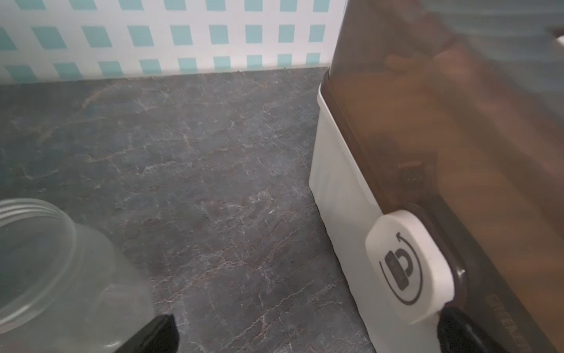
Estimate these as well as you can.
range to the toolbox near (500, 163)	9.8 centimetres
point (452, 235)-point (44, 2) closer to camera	Point (452, 235)
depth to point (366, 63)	17.4 centimetres
